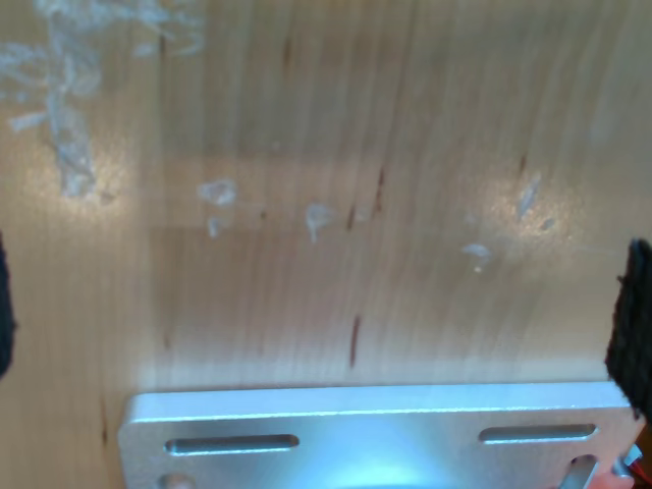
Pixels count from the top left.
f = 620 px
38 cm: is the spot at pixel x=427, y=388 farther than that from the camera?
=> no
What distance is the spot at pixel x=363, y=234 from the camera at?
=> around 12.4 cm
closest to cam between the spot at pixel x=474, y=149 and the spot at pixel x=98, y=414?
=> the spot at pixel x=474, y=149
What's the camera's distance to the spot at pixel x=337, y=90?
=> around 10.6 cm
